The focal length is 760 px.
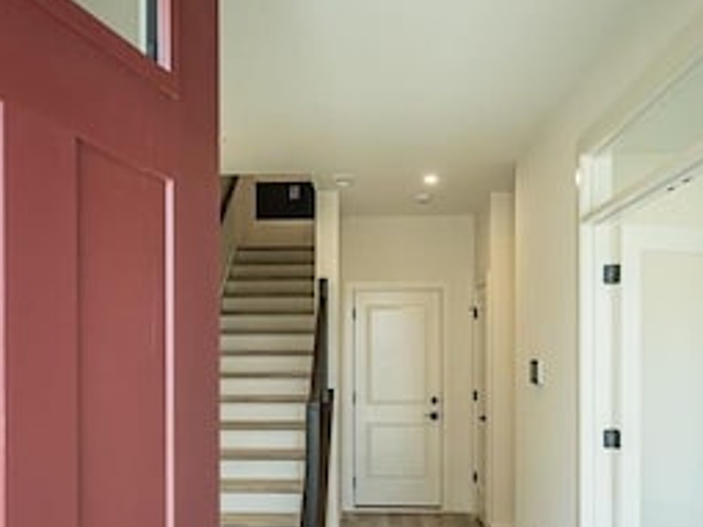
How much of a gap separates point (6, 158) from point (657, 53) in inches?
98.7

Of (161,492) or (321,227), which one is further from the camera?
(321,227)

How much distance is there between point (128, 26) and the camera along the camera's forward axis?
981mm

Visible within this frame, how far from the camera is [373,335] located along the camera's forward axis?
7.24 meters

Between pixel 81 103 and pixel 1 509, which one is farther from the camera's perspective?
pixel 81 103

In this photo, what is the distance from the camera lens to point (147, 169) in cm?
89

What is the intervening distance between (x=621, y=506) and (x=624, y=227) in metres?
1.24

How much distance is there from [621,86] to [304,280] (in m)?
4.82

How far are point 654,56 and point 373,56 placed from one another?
1141 mm

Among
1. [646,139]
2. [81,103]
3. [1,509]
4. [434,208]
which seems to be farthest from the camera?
[434,208]

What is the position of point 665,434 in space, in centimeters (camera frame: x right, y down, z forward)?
(147, 81, 350)

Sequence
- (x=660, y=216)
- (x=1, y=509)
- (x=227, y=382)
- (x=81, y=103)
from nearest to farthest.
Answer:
(x=1, y=509) → (x=81, y=103) → (x=660, y=216) → (x=227, y=382)

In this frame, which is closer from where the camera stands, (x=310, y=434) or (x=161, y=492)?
(x=161, y=492)

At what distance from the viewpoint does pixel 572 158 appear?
379 cm

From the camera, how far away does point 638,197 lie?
296 cm

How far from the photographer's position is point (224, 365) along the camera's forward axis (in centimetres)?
590

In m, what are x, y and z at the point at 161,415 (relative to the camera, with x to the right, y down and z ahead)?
(-0.23, 0.18, 0.88)

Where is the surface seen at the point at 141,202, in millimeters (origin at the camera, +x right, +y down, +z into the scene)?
(-239, -63, 878)

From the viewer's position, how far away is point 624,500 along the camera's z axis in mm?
3311

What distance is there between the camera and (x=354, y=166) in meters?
5.29

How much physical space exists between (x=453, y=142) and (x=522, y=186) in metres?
0.61

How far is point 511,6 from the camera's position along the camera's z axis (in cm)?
291

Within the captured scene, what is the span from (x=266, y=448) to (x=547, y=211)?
2.53 meters
